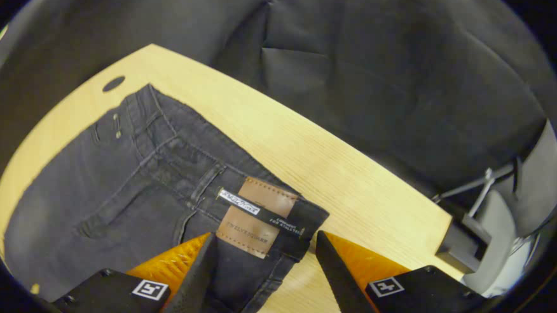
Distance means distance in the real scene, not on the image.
range the spot at pixel <152, 86> to the spot at pixel <145, 200>:
19.6 cm
lens-to-spot at pixel <292, 215> distance:
14.3 cm
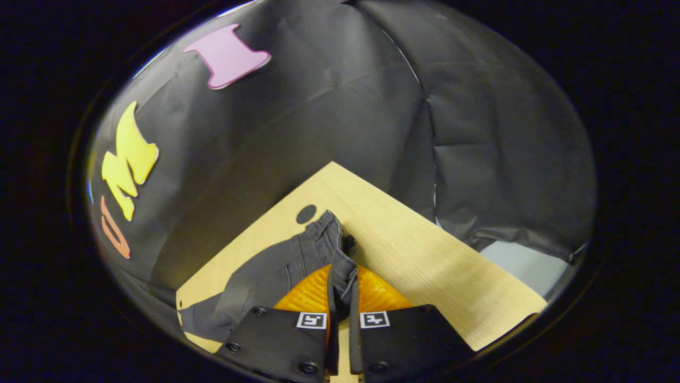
range the spot at pixel <451, 89> to the spot at pixel <448, 191>:
57.0 cm
lens-to-spot at pixel <447, 91> distance:
40.7 cm
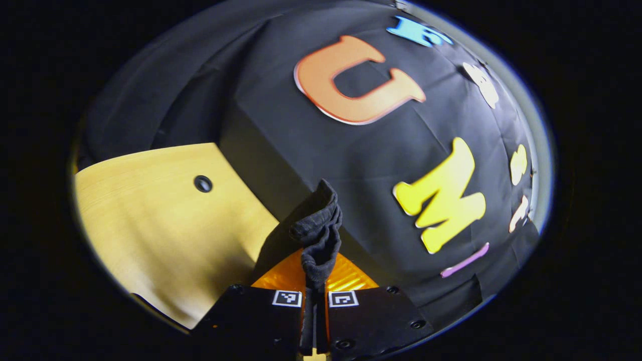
range the spot at pixel <386, 247> to the spot at pixel <333, 117>:
46.4 cm
lens-to-spot at pixel <367, 167> distance:
37.3 cm
